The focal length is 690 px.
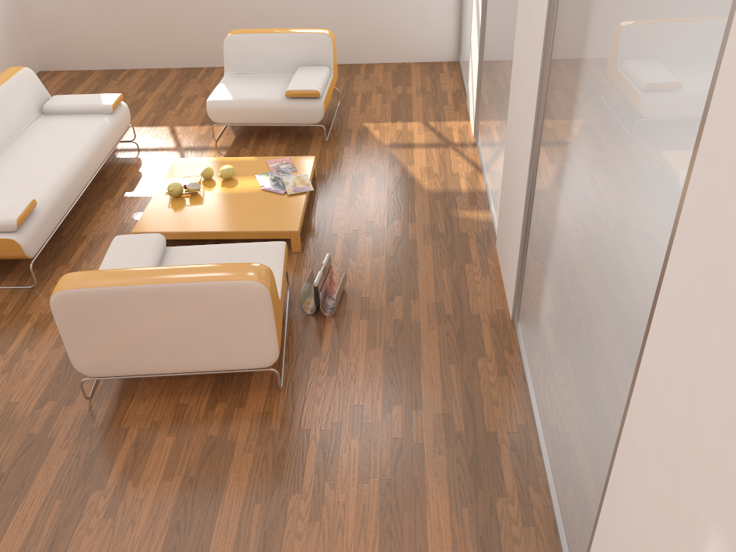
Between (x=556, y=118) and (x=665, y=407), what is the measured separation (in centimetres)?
141

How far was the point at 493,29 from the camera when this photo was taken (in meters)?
4.36

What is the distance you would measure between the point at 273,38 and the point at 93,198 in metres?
1.97

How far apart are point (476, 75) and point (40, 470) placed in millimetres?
3943

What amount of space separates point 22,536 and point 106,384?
82 cm

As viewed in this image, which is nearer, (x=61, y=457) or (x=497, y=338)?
(x=61, y=457)

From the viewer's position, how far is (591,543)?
2.07 metres

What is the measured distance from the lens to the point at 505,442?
2.89m

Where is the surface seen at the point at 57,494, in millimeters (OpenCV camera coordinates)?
(-1242, 873, 2734)

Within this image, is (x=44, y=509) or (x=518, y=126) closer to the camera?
(x=44, y=509)

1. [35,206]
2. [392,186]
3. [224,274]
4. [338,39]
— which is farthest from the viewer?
[338,39]

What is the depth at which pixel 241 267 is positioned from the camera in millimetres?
2837

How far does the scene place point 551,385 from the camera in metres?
2.68

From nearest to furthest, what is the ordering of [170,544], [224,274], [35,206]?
1. [170,544]
2. [224,274]
3. [35,206]

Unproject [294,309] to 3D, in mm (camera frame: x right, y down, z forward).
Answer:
(-390, 176, 3670)

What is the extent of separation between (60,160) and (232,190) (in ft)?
3.71

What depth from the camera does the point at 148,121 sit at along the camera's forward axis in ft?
19.2

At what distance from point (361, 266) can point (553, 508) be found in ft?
5.99

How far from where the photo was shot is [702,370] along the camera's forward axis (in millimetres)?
1288

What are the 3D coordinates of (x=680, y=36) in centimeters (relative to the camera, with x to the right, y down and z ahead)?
(65, -50, 144)

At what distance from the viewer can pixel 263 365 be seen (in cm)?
304

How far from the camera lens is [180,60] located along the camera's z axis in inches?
273

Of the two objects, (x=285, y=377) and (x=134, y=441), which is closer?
(x=134, y=441)
